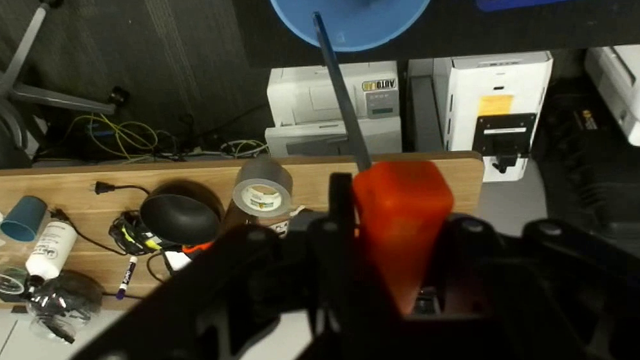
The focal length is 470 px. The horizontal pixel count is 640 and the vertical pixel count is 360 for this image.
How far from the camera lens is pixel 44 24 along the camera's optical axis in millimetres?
1538

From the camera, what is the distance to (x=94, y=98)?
1.727 metres

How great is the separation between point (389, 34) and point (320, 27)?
40 millimetres

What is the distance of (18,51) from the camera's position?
1.497 m

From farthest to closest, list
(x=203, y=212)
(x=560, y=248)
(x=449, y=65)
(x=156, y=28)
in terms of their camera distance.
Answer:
(x=156, y=28), (x=449, y=65), (x=203, y=212), (x=560, y=248)

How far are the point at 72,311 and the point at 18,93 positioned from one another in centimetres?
85.3

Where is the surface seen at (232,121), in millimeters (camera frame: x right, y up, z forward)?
(-323, 217, 1734)

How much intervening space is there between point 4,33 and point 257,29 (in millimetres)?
1588

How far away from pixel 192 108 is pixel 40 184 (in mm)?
771

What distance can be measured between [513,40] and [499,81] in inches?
29.57

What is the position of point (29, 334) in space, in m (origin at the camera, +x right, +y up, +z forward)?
(-0.862, -0.460, 1.343)

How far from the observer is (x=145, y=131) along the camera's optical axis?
1798 millimetres

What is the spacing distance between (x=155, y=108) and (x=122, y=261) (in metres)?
0.755

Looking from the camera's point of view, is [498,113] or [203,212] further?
[498,113]

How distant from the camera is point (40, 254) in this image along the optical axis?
1.033m

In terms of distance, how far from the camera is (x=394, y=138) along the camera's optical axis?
1403 millimetres

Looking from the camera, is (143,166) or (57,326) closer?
(143,166)

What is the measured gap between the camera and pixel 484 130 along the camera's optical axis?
47.63 inches

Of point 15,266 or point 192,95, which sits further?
point 192,95

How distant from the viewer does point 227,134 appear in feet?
5.814

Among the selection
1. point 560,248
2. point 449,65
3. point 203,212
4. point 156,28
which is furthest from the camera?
point 156,28

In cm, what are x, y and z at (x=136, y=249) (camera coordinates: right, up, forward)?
(-40.6, -15.4, 102.1)

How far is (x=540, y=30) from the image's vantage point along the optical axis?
0.412 m
